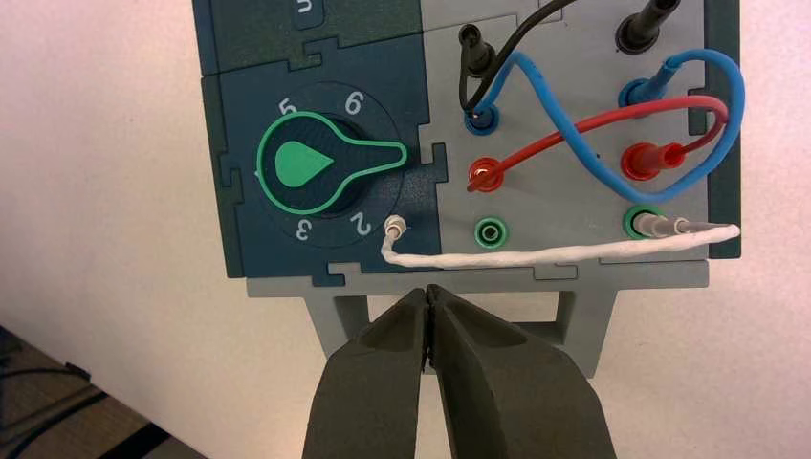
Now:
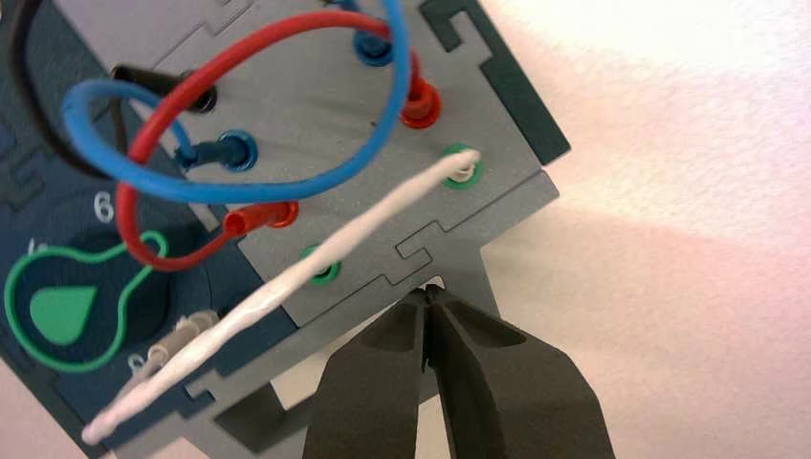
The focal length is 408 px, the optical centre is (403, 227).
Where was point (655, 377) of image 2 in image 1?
out of view
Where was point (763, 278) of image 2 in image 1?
out of view
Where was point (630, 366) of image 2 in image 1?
out of view
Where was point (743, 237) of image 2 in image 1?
out of view
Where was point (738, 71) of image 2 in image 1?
out of view
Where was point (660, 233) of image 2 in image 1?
out of view
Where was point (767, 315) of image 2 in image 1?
out of view
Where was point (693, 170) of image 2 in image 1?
out of view
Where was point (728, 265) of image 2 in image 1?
out of view
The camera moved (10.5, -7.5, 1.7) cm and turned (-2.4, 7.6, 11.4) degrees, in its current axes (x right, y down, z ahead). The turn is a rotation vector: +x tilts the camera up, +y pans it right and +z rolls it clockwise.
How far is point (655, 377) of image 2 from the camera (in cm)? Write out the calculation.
Match in image 1: out of view, so can't triangulate
Depth ≈ 22.8 cm
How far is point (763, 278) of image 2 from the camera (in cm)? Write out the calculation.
Match in image 1: out of view, so can't triangulate
Depth ≈ 21.3 cm
